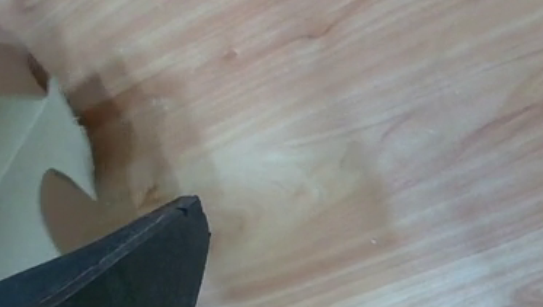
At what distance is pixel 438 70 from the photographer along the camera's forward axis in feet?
1.043

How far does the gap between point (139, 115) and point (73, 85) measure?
0.186 ft

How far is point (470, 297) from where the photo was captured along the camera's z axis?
0.326 m

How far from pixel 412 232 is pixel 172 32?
191 millimetres

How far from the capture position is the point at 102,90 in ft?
1.425

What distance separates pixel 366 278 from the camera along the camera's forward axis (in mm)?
357

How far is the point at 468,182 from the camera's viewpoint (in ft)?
1.045

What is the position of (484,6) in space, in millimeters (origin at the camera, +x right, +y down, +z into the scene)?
(107, -74, 301)

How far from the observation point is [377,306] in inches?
14.00

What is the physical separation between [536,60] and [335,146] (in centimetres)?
12.1

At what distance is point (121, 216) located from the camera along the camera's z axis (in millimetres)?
442

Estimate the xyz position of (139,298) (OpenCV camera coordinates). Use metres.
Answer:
(-0.023, 0.026, 0.118)

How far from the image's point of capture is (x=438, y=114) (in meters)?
0.321

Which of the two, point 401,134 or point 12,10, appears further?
point 12,10

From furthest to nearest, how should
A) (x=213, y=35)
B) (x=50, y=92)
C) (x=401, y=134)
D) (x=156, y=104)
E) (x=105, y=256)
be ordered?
(x=50, y=92)
(x=156, y=104)
(x=213, y=35)
(x=401, y=134)
(x=105, y=256)

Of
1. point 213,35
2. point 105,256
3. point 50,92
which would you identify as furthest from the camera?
point 50,92

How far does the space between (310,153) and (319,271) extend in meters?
0.070

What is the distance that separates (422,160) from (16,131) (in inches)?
11.45

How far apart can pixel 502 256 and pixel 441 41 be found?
0.118 metres

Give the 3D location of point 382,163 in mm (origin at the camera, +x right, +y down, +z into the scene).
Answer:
(62, 6, 342)

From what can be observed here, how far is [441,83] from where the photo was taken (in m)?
0.318

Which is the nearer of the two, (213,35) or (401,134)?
(401,134)

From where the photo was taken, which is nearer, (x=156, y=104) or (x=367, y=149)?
(x=367, y=149)
